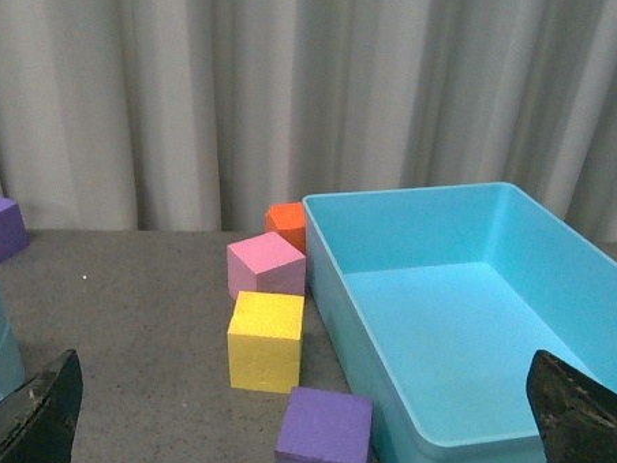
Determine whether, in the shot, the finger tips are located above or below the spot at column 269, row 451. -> Above.
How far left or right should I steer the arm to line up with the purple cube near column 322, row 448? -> 4 cm right.
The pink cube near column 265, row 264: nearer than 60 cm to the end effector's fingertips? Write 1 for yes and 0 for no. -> 1
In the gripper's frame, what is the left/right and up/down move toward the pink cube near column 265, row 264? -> 1 cm right / 21 cm down.
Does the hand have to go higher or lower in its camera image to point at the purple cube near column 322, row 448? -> Down.
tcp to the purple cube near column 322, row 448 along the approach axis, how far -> 16 cm.
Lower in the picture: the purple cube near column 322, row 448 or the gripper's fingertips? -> The purple cube near column 322, row 448.
